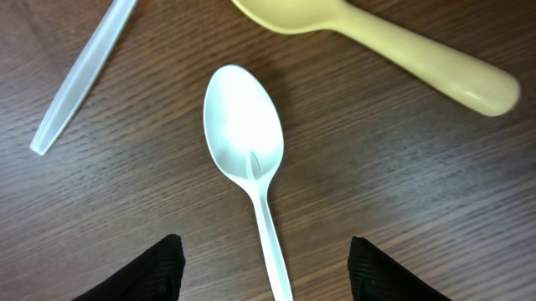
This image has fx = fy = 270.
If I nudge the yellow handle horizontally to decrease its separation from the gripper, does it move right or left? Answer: left
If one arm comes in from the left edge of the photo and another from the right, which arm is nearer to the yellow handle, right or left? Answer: right
